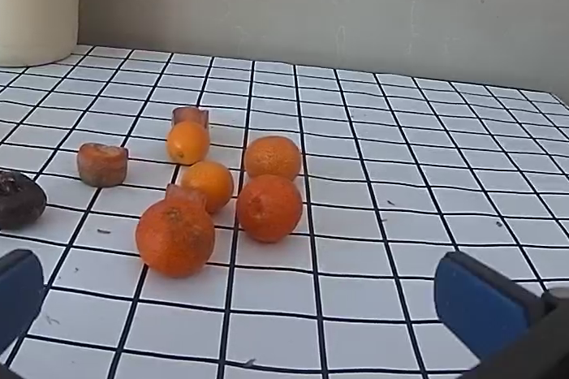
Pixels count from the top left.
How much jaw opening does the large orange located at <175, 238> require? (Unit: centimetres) 4.6 centimetres
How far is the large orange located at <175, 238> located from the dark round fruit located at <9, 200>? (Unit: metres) 0.109 metres
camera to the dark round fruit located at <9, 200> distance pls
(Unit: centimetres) 34.1 centimetres
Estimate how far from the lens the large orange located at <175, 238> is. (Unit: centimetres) 31.0 centimetres
